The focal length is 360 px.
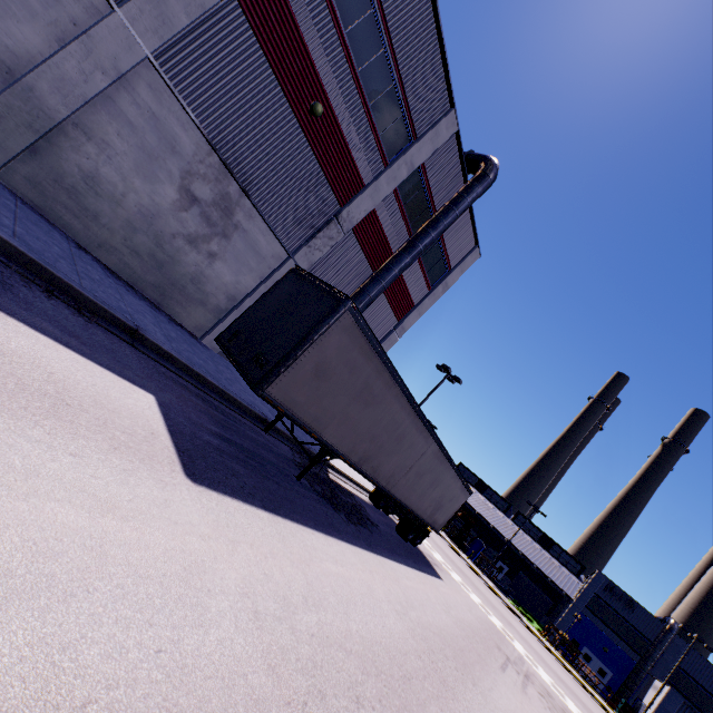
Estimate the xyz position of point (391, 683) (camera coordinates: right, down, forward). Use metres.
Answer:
(0.49, 4.58, 5.00)

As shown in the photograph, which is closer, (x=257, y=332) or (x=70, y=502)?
(x=70, y=502)

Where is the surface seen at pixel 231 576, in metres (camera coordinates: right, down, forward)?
(-1.42, 2.50, 4.04)

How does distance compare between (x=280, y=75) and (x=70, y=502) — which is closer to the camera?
(x=70, y=502)

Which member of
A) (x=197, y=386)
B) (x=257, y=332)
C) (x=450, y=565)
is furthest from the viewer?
(x=450, y=565)

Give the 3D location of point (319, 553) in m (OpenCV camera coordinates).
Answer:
(-0.71, 3.73, 6.76)

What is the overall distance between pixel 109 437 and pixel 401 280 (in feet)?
55.5

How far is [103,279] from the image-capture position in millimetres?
9250

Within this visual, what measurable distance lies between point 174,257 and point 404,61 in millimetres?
11444

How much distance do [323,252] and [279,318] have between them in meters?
7.84

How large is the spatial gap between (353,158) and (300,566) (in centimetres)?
1426

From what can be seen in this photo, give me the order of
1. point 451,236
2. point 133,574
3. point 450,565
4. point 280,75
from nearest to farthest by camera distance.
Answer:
point 133,574, point 280,75, point 451,236, point 450,565

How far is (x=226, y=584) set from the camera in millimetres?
3871

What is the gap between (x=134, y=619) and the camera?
268 cm

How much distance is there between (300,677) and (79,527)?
2608 millimetres

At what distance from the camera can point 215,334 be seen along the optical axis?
14117 mm

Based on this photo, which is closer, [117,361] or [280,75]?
[117,361]

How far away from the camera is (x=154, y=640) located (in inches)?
106

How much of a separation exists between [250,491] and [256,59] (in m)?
12.3

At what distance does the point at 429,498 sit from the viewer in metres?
15.6

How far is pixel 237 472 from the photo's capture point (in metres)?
6.73

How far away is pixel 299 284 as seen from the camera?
8.82m

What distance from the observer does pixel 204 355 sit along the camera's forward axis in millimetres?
11953
